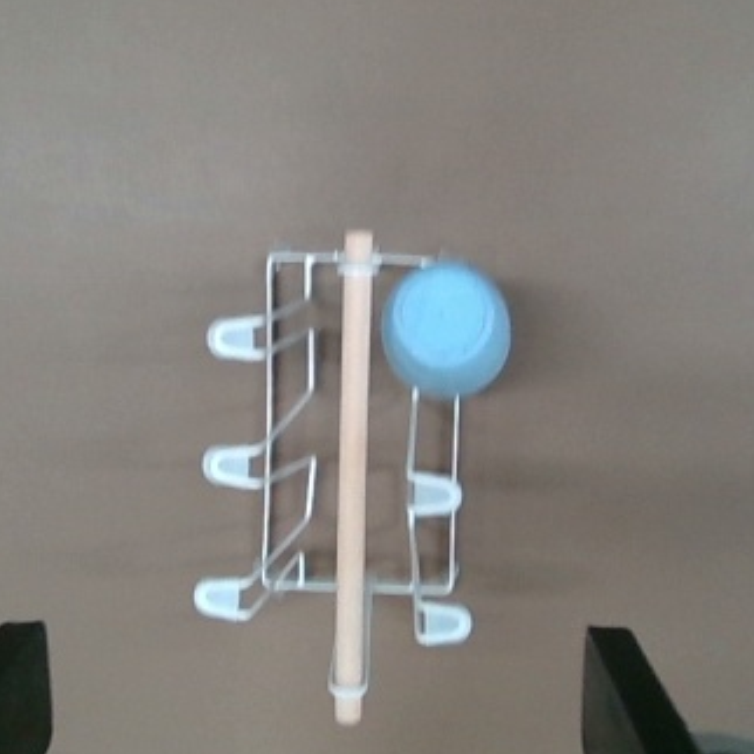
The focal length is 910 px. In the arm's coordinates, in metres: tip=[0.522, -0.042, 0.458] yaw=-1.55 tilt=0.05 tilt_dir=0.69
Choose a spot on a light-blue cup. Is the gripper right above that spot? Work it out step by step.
Light-blue cup: at (446, 331)
Where the gripper would land: (369, 432)
Error right in the picture ~ 0.041 m
Error up in the picture ~ 0.048 m
Picture right, in the arm's axes = (cos(yaw), sin(yaw)) = (cos(-1.55), sin(-1.55)) = (0.021, -1.000)
Picture up, in the arm's axes = (-sin(yaw), cos(yaw)) = (1.000, 0.021)
Move = error right * picture right + error up * picture up = 0.041 * (0.021, -1.000) + 0.048 * (1.000, 0.021) = (0.049, -0.040) m
New position = tip + move = (0.522, -0.042) + (0.049, -0.040) = (0.571, -0.082) m
Distance to move = sqrt(0.049**2 + (-0.040)**2) = 0.063 m
Lined up (within 0.02 m)? 0.063 >= 0.02, so no
